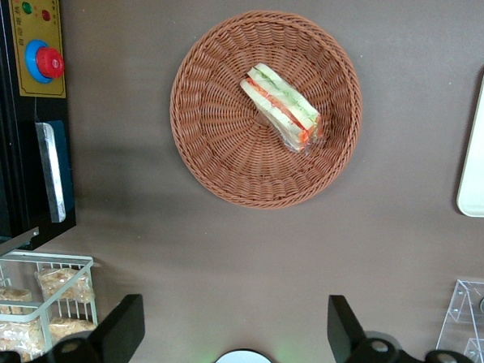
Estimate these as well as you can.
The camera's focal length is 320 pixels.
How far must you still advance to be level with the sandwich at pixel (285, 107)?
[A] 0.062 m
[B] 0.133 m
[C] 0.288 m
C
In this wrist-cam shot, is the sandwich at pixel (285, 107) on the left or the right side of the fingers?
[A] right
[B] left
A
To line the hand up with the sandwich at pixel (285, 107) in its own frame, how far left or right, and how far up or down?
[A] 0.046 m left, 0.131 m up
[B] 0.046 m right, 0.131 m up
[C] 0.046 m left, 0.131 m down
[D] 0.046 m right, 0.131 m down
B
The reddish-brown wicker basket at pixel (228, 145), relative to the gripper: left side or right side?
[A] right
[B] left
B
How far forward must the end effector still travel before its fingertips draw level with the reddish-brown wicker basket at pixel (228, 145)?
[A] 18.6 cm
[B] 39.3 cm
B
